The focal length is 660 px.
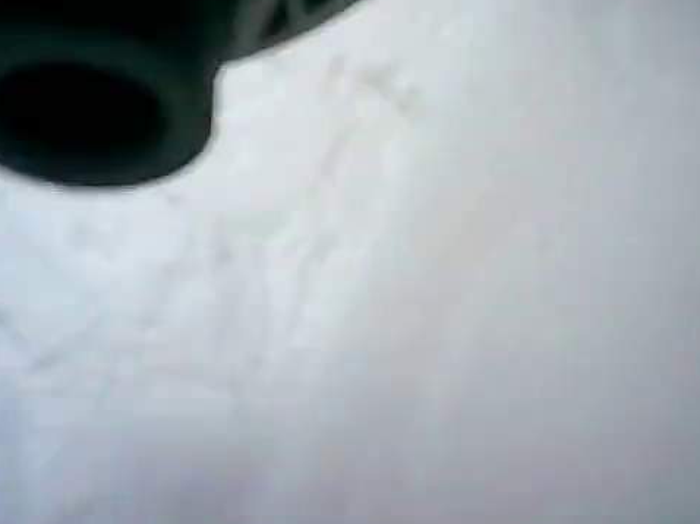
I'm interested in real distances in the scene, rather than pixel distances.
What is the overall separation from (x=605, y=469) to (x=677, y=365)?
0.146ft

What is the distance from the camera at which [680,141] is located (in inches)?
8.44

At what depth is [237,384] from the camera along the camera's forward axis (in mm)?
220

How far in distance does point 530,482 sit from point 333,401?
2.99 inches

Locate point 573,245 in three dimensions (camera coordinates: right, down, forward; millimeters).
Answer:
(74, -6, 219)

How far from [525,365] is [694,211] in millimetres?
77

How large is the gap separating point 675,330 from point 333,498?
0.131 meters

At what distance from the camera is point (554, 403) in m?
0.228

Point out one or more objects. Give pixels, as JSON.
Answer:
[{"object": "black sleeve", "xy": [71, 111]}]

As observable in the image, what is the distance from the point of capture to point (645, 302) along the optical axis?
0.733 feet

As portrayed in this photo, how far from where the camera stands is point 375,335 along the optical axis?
22.0 cm

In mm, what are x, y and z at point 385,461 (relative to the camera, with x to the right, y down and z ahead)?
(12, 68, 228)

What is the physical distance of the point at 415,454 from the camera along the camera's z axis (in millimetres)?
228

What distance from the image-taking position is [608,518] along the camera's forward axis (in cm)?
23.6

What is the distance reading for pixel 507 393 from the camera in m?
0.226
